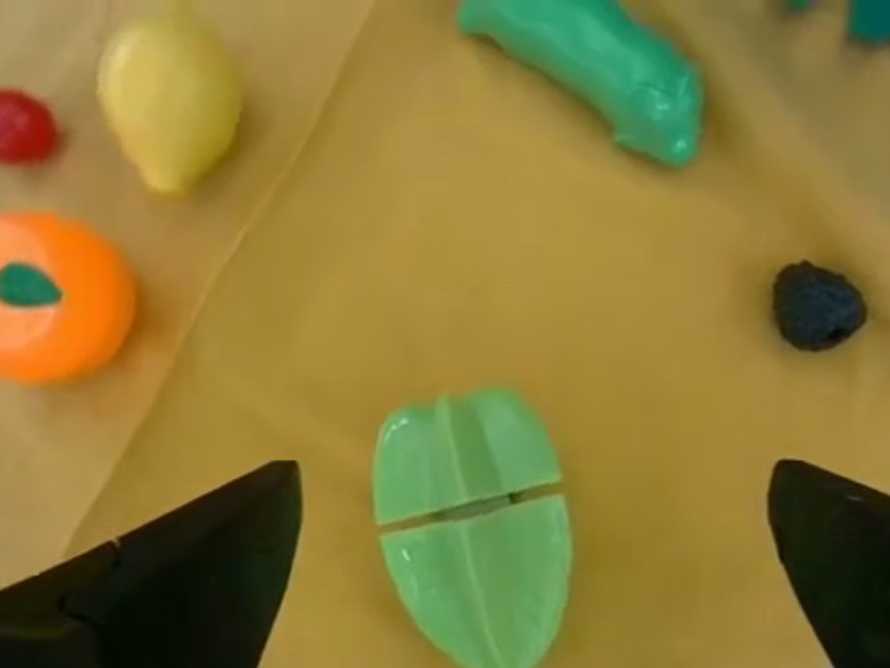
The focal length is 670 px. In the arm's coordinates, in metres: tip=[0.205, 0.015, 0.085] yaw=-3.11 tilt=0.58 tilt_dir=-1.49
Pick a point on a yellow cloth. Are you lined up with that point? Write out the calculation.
Yellow cloth: at (408, 268)
Where the gripper would land: (505, 508)
Gap right in the image ≈ -0.029 m
Gap up in the image ≈ 0.080 m
Image right, in the arm's axes = (cos(yaw), sin(yaw)) = (cos(-3.11), sin(-3.11)) = (-1.000, -0.032)
Image up, in the arm's axes = (-sin(yaw), cos(yaw)) = (0.032, -1.000)
Move = gap right × image right + gap up × image up = -0.029 × (-1.000, -0.032) + 0.080 × (0.032, -1.000) = (0.032, -0.079) m
Target = tip + move = (0.205, 0.015) + (0.032, -0.079) = (0.237, -0.064) m
Distance to move = √(0.032² + (-0.079)²) = 0.085 m
Lined up (within 0.02 m)? 0.085 ≥ 0.02, so no
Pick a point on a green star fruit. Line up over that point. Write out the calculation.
Green star fruit: at (475, 537)
Where the gripper would land: (505, 508)
Gap right in the image ≈ -0.008 m
Gap up in the image ≈ -0.007 m
Image right, in the arm's axes = (cos(yaw), sin(yaw)) = (cos(-3.11), sin(-3.11)) = (-1.000, -0.032)
Image up, in the arm's axes = (-sin(yaw), cos(yaw)) = (0.032, -1.000)
Move = gap right × image right + gap up × image up = -0.008 × (-1.000, -0.032) + (-0.007) × (0.032, -1.000) = (0.008, 0.007) m
Target = tip + move = (0.205, 0.015) + (0.008, 0.007) = (0.213, 0.022) m
Distance to move = √(0.008² + 0.007²) = 0.011 m
Lined up before moving (within 0.02 m)? 0.011 < 0.02, so yes
